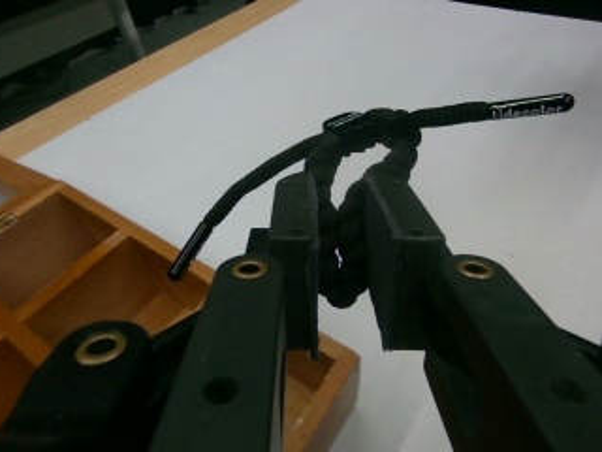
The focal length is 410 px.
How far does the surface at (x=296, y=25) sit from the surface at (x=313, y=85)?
about 0.150 m

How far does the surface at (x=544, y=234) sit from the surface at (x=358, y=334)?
about 0.130 m

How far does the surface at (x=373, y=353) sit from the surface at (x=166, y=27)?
about 2.568 m

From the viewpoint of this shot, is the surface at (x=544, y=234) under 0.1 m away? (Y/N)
N

